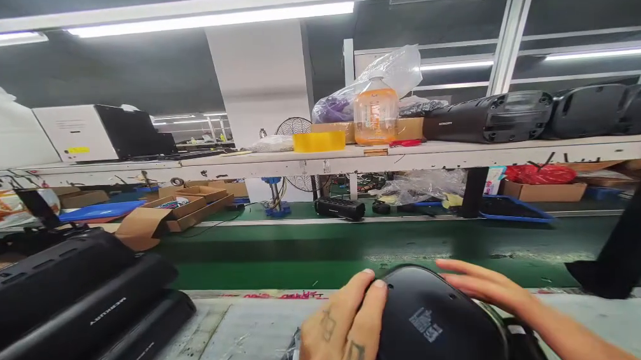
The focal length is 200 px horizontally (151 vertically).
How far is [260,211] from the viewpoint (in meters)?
1.13

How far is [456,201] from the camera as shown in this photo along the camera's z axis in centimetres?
94.3

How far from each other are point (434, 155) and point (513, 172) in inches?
44.18

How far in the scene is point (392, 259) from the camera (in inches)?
24.34

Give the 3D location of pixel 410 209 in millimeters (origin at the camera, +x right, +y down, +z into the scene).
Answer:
(450, 197, 989)

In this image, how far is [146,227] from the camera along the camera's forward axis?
0.86 meters

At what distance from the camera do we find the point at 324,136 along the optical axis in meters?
0.40

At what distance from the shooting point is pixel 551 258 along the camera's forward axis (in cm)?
58.7

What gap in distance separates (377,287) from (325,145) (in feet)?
1.05

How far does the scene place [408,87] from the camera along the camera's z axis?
0.59 meters

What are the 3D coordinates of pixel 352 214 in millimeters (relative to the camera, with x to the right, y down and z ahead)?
(138, 200, 861)

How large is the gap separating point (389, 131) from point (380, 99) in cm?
9.0

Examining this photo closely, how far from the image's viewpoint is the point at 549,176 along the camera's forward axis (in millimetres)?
1039

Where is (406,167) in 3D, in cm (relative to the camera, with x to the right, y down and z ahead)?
(16.3, -3.2, 37.7)

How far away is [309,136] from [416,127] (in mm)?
303

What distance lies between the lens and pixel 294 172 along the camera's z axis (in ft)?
1.30
